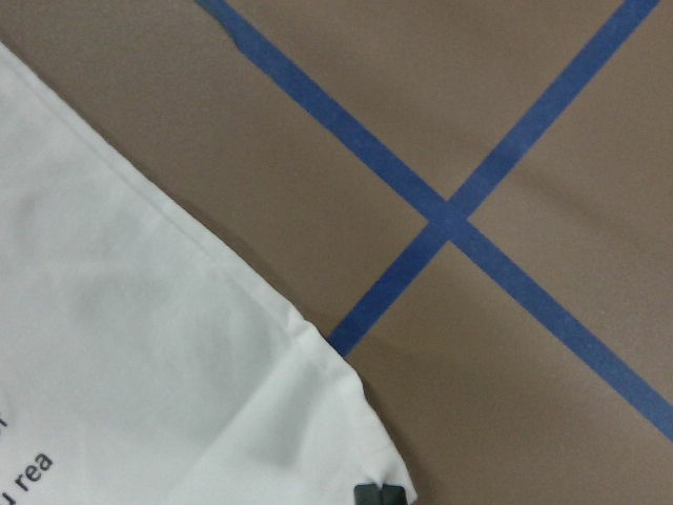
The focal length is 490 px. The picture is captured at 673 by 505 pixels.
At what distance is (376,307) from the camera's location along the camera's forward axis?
0.184 m

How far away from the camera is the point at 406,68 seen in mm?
181

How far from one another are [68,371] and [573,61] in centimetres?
22.3

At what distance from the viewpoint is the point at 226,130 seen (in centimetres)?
18.2

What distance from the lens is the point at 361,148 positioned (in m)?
0.182

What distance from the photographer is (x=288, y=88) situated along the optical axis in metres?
0.182

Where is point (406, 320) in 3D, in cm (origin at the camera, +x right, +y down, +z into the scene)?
(2.6, 2.6, 18.4)

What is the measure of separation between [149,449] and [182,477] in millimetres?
16

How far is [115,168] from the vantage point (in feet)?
0.596

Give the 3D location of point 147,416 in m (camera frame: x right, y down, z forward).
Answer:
(-0.072, 0.063, 0.184)

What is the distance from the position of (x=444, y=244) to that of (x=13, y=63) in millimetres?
175

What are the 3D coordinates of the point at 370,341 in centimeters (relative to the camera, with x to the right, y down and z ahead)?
(1.2, 3.4, 18.4)

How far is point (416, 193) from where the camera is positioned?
0.600ft

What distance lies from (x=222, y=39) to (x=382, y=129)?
6.8 centimetres

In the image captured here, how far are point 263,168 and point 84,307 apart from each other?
0.085m

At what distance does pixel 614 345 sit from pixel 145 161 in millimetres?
190

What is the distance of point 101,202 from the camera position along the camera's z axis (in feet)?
0.596

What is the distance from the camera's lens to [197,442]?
0.184 m
